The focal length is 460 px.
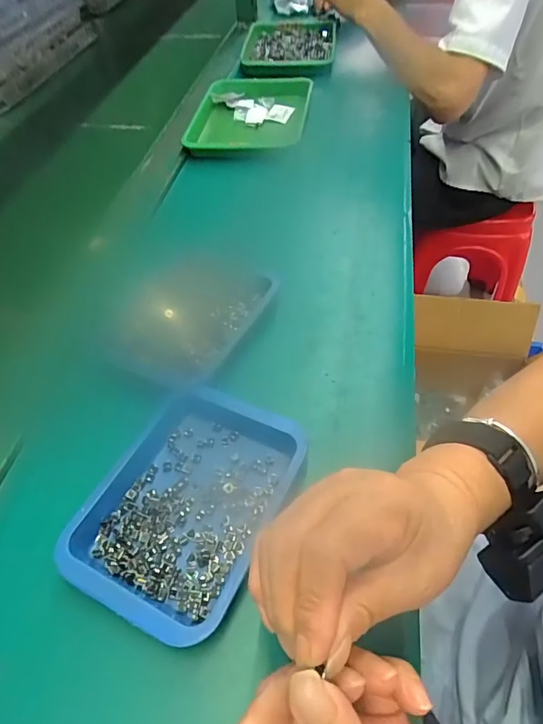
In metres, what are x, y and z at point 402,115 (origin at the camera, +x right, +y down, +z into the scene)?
(0.193, -0.363, 0.681)

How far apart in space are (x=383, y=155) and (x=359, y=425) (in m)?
0.420

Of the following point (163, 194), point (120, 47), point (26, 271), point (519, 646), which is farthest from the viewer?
point (120, 47)

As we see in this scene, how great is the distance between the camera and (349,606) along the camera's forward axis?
18.6cm

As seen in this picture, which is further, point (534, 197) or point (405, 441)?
point (534, 197)

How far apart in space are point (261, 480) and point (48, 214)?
0.719 metres

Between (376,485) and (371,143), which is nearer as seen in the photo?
(376,485)

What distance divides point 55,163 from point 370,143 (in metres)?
0.512

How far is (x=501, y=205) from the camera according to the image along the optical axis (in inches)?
39.58

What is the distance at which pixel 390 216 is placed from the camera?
539 mm

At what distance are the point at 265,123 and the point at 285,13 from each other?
51.0cm

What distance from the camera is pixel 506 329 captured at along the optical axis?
41.47 inches

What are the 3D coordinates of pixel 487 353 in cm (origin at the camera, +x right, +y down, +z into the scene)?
(51.0, -2.1, 109.3)

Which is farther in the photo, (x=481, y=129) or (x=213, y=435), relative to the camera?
(x=481, y=129)

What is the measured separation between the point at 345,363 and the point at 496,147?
30.63 inches

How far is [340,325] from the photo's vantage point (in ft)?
1.400

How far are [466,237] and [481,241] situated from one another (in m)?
0.038

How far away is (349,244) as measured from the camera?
0.510 meters

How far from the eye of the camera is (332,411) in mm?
373

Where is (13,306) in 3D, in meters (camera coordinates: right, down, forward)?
(-0.499, -0.107, 0.894)

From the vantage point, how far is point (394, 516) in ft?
0.626

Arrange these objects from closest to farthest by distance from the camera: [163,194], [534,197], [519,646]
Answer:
[519,646]
[163,194]
[534,197]

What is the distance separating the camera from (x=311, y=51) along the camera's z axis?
0.855 m
